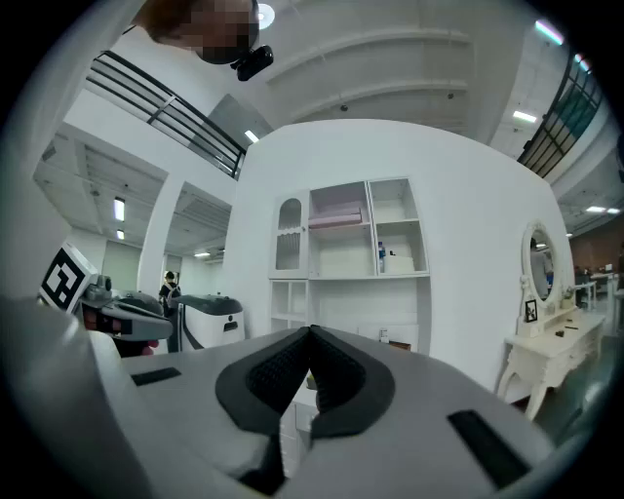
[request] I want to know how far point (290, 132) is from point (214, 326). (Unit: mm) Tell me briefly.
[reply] Point (290, 132) and point (214, 326) sit about 2745 millimetres from each other.
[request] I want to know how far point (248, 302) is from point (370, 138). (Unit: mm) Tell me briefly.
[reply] Point (248, 302) and point (370, 138) sit about 2195 millimetres from each other.
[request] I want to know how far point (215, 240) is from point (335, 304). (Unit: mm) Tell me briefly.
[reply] Point (215, 240) and point (335, 304) sit about 3494 millimetres from each other.
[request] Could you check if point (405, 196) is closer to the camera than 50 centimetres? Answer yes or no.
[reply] no
